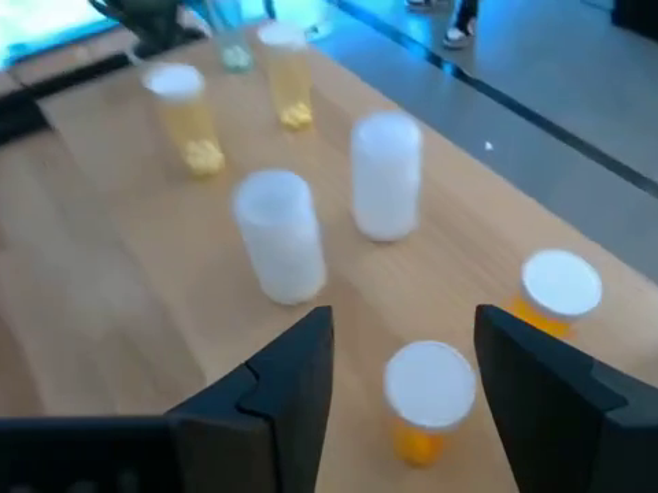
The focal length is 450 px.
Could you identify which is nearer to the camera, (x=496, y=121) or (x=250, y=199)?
(x=250, y=199)

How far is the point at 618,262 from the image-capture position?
21.7 cm

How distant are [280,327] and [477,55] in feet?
7.343

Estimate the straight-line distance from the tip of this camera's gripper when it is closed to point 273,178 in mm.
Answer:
102

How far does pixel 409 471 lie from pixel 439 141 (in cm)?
19.5

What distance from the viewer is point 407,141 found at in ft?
0.644

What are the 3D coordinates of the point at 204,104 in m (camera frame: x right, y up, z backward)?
(-0.067, 0.078, -0.249)

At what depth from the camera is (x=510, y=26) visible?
2.233m

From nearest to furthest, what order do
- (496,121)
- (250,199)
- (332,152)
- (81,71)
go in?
(250,199), (332,152), (81,71), (496,121)

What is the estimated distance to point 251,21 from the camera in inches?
15.02

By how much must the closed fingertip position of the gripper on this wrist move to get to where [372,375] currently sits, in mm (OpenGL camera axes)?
(-1, -39, -88)

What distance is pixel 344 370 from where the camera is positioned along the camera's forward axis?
0.653ft

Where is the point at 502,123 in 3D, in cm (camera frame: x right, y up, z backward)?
(72.2, 51.1, -178.5)

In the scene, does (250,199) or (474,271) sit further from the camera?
(474,271)

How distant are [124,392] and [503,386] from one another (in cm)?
33.8

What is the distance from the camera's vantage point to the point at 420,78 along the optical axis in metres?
2.007

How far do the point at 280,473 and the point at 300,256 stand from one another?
133mm

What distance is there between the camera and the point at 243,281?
0.232 meters

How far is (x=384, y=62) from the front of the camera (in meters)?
2.109

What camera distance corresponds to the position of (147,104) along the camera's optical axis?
0.326 m

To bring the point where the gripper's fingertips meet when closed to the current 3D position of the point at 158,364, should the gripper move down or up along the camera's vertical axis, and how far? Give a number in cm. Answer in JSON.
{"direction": "down", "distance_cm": 7.5}

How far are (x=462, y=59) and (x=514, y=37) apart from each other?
35.1cm

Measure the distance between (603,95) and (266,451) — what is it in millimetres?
2289

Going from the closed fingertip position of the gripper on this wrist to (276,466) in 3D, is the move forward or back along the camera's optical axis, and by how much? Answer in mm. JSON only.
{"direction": "back", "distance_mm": 45}

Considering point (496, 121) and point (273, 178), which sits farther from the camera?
point (496, 121)

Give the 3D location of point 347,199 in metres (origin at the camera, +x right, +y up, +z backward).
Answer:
(0.011, 0.027, -0.258)

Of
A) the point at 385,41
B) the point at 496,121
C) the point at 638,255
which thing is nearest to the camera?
the point at 638,255
